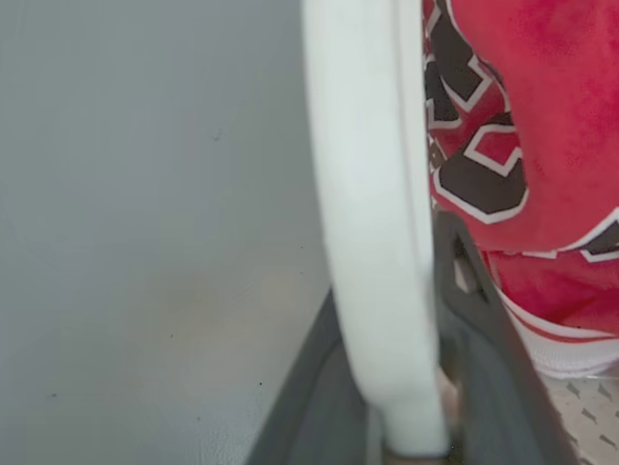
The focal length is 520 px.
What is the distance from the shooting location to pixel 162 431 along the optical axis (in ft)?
1.196

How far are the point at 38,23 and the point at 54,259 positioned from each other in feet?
0.553

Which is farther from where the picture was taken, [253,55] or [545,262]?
[253,55]

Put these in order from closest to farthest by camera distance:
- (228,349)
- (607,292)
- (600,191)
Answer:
(600,191) < (607,292) < (228,349)

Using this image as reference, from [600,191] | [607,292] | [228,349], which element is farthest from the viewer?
[228,349]

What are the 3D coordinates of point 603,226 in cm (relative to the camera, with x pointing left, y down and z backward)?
(-7.1, -0.1, -11.6)

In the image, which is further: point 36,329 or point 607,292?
point 36,329

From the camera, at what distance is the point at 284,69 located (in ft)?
1.197

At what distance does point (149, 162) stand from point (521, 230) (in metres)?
0.301

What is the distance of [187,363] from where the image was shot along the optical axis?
0.364 m

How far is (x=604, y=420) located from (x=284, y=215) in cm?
24.1

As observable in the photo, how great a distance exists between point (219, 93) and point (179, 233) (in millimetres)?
101

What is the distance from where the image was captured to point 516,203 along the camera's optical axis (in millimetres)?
125

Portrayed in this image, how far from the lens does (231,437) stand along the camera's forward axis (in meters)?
0.354

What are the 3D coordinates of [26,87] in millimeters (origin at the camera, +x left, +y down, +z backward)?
(198, -103, -385)

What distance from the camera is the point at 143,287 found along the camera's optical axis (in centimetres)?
37.0

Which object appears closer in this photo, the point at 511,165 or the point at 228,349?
the point at 511,165

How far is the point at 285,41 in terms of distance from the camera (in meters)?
0.365

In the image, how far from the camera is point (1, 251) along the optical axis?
38.2 centimetres

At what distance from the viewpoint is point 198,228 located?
0.367 metres

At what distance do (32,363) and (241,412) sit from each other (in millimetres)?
145

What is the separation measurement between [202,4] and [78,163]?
0.465 ft

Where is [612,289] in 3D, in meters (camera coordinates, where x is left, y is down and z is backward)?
(-0.093, 0.018, -0.146)
